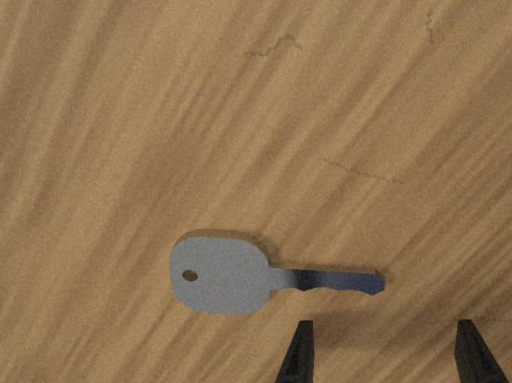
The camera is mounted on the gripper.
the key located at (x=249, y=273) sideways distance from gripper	Left: 4 cm
